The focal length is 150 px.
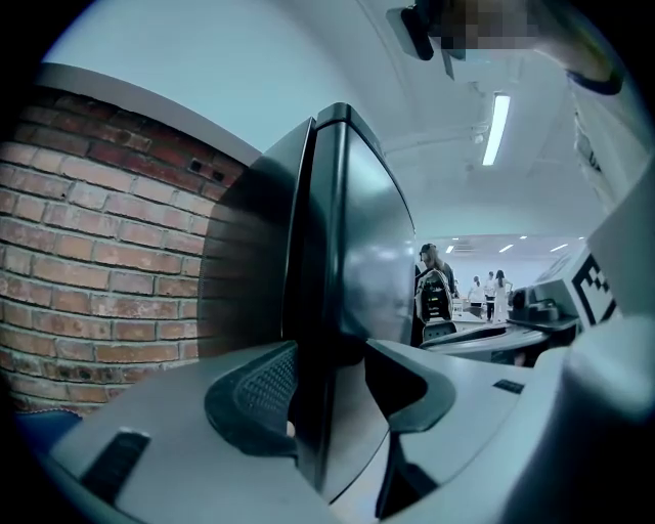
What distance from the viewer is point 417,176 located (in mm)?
2315

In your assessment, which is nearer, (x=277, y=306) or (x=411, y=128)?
(x=277, y=306)

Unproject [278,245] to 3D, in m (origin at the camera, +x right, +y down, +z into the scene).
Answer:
(-0.036, -0.013, 0.105)

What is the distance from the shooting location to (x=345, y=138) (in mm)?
98

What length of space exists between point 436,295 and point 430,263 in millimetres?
340

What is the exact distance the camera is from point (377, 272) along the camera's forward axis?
0.398 ft

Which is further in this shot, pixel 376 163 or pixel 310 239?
pixel 376 163

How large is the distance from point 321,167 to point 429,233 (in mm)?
3385

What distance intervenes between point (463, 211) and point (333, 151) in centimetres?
368.5

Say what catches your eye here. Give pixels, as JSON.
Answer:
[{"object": "brick wall", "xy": [92, 256]}]

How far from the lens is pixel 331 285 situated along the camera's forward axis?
87 millimetres

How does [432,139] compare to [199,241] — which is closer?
[199,241]

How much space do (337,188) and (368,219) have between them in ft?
0.12

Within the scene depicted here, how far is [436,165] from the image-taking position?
1948mm

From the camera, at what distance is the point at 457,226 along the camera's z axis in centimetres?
253.1

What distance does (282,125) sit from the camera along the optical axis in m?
0.43

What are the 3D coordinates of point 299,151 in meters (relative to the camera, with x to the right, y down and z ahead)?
(-0.025, -0.091, 0.109)

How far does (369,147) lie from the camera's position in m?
0.12
